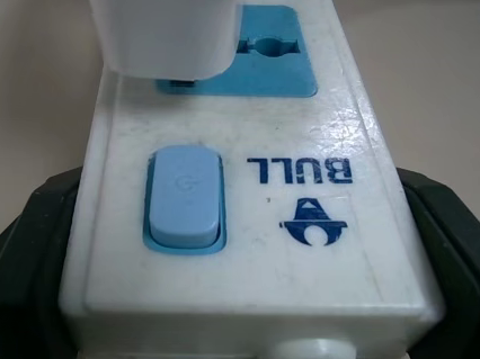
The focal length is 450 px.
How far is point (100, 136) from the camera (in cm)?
8.6
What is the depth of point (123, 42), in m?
0.077
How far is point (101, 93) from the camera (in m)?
0.095
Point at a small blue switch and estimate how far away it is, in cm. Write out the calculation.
Pixel: (186, 178)
Opposite edges: (150, 196), (220, 196)
Apparent size = 220 - 150 = 70 px
Actual size ≈ 1.2 cm
Distance = focal length · actual size / apparent size = 450 · 1.2 / 70 = 7.7 cm
